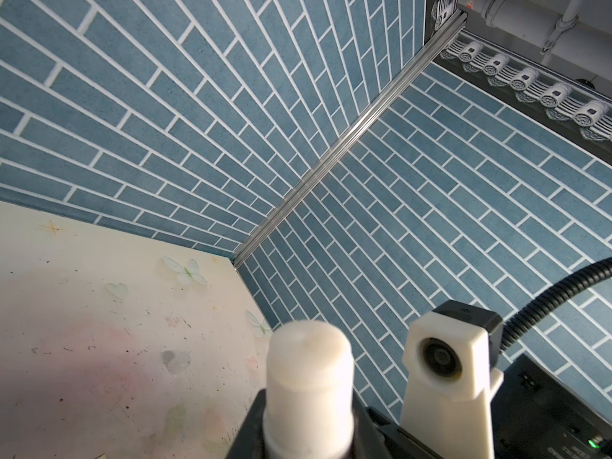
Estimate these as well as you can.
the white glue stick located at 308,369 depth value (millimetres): 60
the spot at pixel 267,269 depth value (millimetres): 835
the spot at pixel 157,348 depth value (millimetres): 402
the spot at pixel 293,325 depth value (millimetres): 71
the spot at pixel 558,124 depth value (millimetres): 620
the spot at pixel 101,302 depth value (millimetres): 388
